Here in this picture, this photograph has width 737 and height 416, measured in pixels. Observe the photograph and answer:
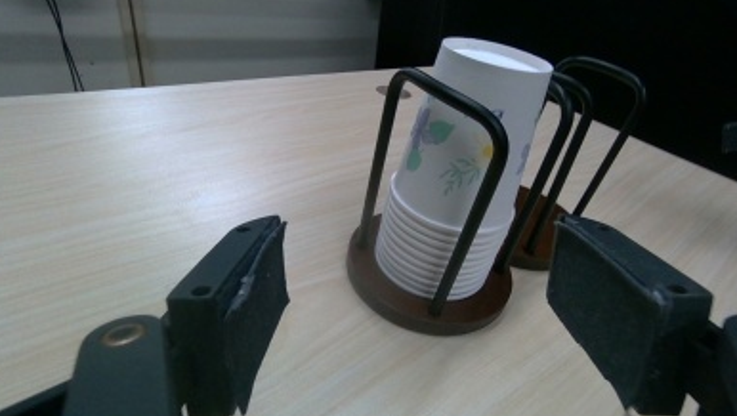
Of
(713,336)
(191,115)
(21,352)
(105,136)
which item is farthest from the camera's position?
(191,115)

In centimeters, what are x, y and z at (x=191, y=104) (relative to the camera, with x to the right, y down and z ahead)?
(-18.0, -10.6, 42.8)

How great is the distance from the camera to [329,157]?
1.249ft

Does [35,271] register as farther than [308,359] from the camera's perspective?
Yes

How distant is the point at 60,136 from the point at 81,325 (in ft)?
0.688

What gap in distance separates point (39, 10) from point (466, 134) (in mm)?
1381

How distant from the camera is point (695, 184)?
1.529 feet

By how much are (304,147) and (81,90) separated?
3.942 feet

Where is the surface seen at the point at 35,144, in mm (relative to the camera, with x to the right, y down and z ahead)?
(-257, -49, 325)

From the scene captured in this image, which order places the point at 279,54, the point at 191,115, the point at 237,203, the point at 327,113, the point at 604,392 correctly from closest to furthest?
1. the point at 604,392
2. the point at 237,203
3. the point at 191,115
4. the point at 327,113
5. the point at 279,54

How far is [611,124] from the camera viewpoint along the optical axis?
2.433ft

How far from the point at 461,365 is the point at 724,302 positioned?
0.739 feet

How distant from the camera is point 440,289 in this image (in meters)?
0.213

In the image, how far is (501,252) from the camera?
0.259m

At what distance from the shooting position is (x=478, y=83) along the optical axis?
17.7 cm

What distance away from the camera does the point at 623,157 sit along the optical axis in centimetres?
49.7

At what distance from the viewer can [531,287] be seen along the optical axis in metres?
0.274

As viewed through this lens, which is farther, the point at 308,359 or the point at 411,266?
the point at 411,266

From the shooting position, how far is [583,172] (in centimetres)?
44.1

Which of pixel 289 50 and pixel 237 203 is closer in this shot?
pixel 237 203

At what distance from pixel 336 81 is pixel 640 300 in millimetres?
530

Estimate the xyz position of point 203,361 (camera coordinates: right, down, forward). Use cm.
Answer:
(-2.7, 2.5, 6.7)

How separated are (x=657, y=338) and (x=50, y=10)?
1487mm
